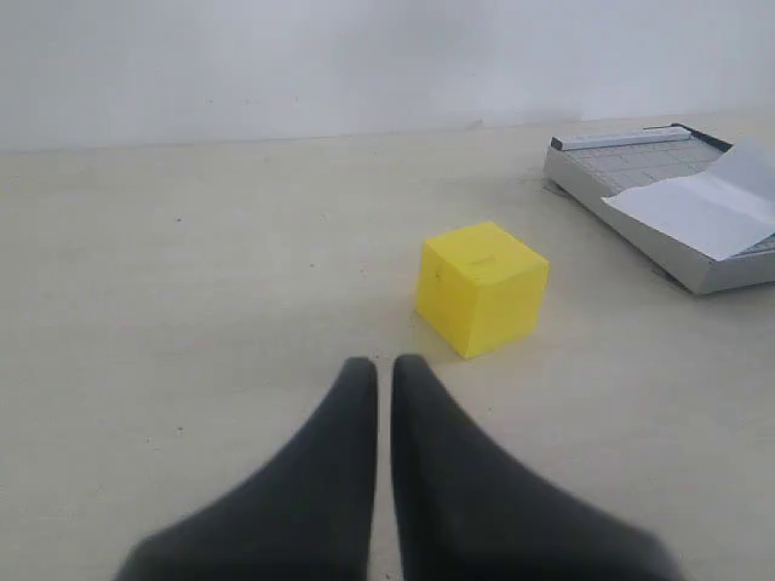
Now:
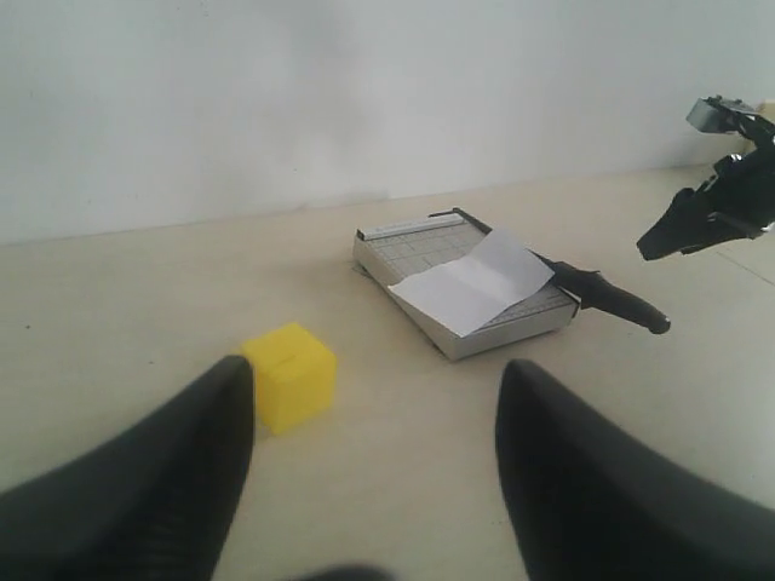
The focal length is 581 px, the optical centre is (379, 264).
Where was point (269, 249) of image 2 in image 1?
[440, 164]
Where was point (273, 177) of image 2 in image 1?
[446, 83]
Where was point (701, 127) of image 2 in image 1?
out of view
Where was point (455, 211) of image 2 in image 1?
[676, 125]
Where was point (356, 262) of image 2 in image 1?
[549, 180]
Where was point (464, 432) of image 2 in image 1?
[731, 385]
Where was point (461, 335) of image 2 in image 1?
[717, 259]
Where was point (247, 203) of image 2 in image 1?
[414, 116]
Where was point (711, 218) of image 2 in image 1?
out of view
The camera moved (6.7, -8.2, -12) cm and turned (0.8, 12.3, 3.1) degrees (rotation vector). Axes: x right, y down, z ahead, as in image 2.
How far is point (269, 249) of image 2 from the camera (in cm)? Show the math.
Same point in image 1: (440, 164)
Lens distortion: small
Corrected for the turn = (440, 164) rotated by (-0.8, -12.3, -3.1) degrees = (310, 172)
Disparity in y = 172 - 249 = -77 px
Pixels from centre = 172 - 264 = -92 px
Depth = (focal length * move down - pixels from centre * move ahead) / disparity = (581 * (-8.2) - (-92) * (-12)) / (-77) = (-4764.2 - 1104) / (-77) = -5868.2 / (-77) = 76.2 cm
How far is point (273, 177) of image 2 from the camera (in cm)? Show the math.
Same point in image 1: (446, 83)
Lens distortion: small
Corrected for the turn = (446, 83) rotated by (-0.8, -12.3, -3.1) degrees = (311, 92)
Disparity in y = 92 - 177 = -85 px
Pixels from centre = 92 - 264 = -172 px
Depth = (focal length * move down - pixels from centre * move ahead) / disparity = (581 * (-8.2) - (-172) * (-12)) / (-85) = (-4764.2 - 2064) / (-85) = -6828.2 / (-85) = 80.3 cm
